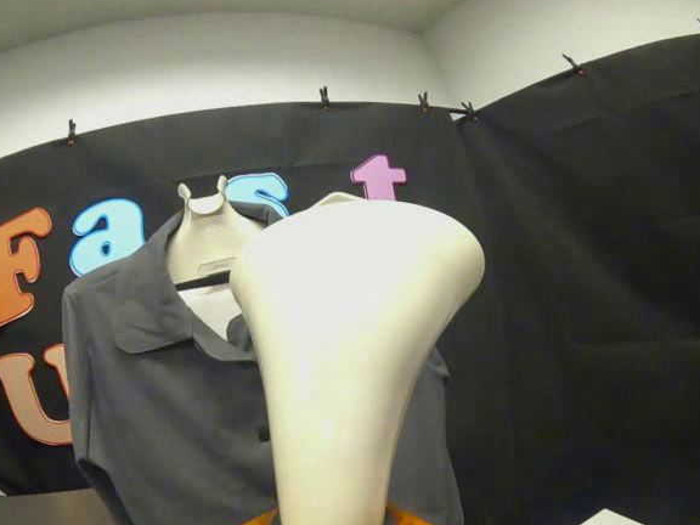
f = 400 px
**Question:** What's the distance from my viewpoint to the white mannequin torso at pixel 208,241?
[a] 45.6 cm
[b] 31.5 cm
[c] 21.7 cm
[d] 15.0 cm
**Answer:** a

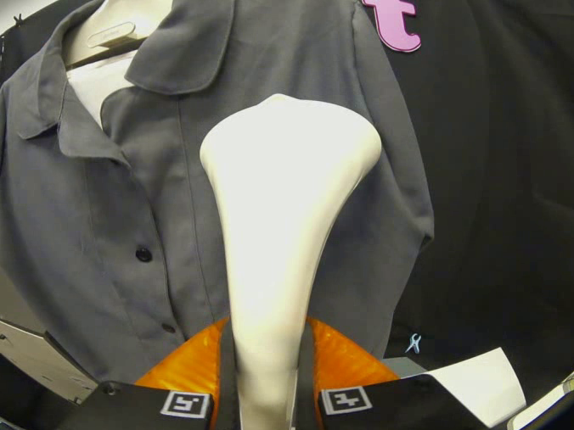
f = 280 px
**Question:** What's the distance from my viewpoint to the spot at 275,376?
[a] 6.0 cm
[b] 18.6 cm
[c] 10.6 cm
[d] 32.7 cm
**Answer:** c

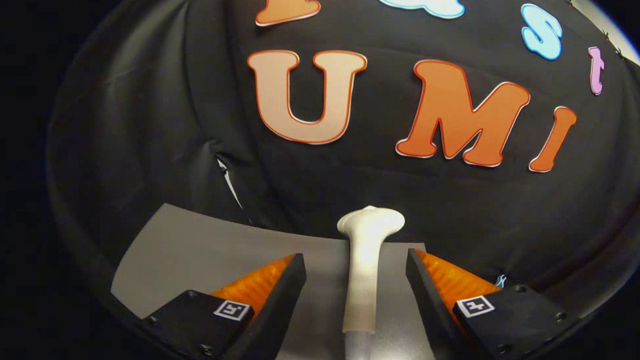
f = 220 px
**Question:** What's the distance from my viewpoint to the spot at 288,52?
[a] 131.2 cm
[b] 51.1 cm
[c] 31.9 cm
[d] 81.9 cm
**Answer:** b

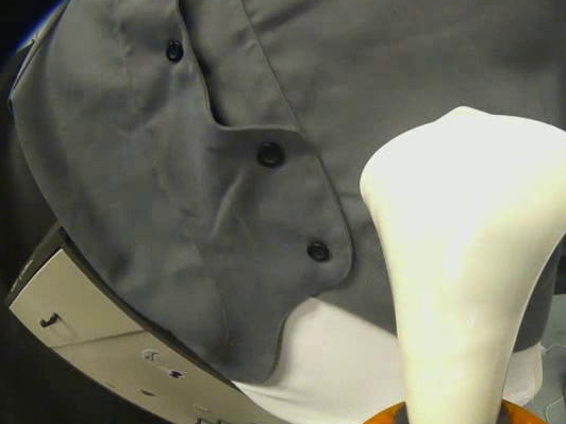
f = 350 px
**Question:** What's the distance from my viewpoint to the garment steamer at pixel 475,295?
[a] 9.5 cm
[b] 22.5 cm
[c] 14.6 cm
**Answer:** a

